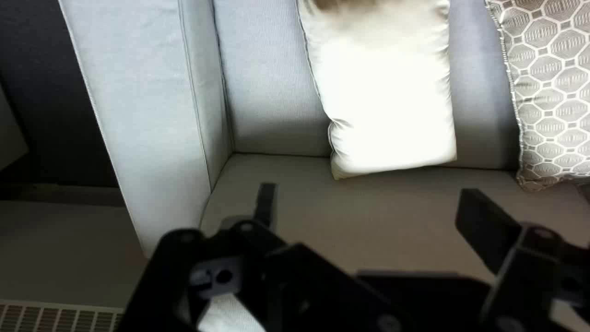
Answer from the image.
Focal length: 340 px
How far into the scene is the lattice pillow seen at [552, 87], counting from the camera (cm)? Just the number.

59.5

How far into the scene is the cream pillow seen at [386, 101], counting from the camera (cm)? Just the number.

64.4

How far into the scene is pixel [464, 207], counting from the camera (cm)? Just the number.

15.4

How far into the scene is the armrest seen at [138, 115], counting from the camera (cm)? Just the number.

70.9

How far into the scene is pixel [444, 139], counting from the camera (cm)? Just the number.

69.1

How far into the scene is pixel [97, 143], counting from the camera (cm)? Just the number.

130.1

